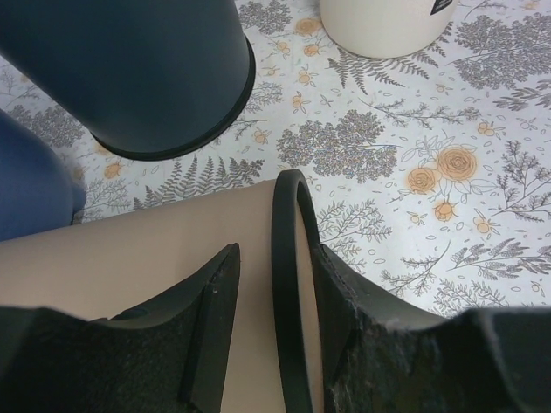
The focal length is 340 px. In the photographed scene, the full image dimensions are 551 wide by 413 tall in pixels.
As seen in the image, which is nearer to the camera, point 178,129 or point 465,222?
point 465,222

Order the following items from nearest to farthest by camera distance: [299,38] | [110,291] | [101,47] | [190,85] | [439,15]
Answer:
1. [110,291]
2. [101,47]
3. [190,85]
4. [439,15]
5. [299,38]

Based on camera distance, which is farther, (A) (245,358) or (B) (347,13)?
(B) (347,13)

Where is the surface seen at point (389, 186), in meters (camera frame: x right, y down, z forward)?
(0.119, -0.021, 0.356)

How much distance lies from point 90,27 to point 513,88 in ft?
1.359

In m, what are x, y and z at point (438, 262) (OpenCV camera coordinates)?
(0.157, 0.054, 0.324)

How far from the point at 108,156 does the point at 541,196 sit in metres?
0.478

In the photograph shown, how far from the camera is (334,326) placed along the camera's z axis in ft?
0.306

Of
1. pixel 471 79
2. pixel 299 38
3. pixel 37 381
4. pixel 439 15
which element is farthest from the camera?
pixel 299 38

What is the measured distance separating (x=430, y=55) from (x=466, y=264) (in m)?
0.247

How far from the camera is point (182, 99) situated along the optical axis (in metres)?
0.336

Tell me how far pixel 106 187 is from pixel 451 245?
384 millimetres

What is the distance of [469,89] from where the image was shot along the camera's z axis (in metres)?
0.380

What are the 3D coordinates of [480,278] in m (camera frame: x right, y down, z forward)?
(0.192, 0.067, 0.314)

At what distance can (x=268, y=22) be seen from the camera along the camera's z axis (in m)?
0.454

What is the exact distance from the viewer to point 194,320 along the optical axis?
0.071 metres

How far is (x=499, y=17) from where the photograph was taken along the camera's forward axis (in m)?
0.407

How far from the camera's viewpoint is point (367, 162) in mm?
368

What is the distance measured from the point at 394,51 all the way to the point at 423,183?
0.532ft

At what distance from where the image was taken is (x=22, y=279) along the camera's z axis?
0.635ft

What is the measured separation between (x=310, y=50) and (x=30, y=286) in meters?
0.385

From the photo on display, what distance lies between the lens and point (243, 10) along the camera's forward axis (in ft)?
1.534
